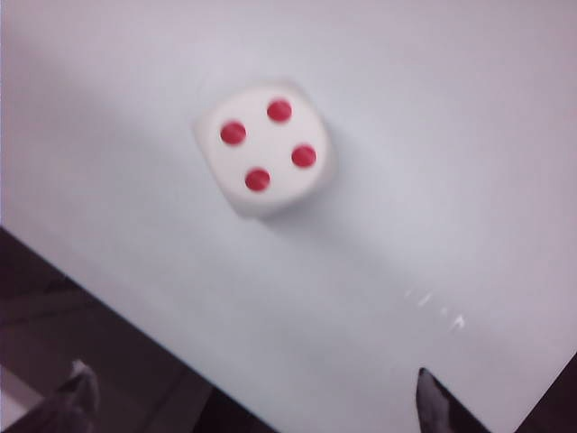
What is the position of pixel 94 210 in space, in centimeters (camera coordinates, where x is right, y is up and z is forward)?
(-17.6, 0.4, 36.3)

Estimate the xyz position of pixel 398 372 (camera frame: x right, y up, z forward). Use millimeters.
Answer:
(86, -129, 338)

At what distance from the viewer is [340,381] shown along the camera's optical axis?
13.44 inches

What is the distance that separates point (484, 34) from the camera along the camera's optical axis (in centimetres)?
33.9

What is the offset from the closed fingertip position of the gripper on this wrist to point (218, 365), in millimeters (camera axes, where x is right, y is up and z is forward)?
(-55, -91, 255)

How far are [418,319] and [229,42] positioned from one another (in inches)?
11.20

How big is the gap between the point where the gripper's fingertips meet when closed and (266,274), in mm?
254

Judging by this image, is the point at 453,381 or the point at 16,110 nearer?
the point at 453,381

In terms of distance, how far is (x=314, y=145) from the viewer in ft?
0.869

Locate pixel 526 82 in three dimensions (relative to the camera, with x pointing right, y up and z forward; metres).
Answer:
(0.190, 0.108, 0.335)

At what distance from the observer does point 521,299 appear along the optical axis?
1.088 feet

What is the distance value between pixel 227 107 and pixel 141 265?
0.555 ft

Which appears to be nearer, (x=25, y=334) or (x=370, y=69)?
(x=370, y=69)

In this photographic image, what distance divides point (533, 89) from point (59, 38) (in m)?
0.410

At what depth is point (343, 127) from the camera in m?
0.348

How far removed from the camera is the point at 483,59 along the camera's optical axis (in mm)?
339

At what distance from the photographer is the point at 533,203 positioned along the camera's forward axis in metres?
0.333

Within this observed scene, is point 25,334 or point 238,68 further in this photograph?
point 25,334

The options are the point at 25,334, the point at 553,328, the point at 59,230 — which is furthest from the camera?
the point at 25,334

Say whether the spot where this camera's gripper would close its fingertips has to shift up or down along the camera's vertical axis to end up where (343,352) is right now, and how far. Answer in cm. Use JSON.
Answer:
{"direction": "down", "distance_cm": 7.7}

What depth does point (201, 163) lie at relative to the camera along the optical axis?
14.01 inches

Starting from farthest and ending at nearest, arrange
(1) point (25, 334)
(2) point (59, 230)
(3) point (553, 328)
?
1. (1) point (25, 334)
2. (2) point (59, 230)
3. (3) point (553, 328)

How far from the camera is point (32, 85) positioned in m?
0.371

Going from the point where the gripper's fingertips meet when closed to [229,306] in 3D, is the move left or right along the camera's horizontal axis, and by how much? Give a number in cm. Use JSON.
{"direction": "left", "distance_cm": 4.6}

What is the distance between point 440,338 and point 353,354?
71 mm

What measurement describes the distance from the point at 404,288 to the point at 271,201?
143 mm

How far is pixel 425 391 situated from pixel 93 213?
0.343 meters
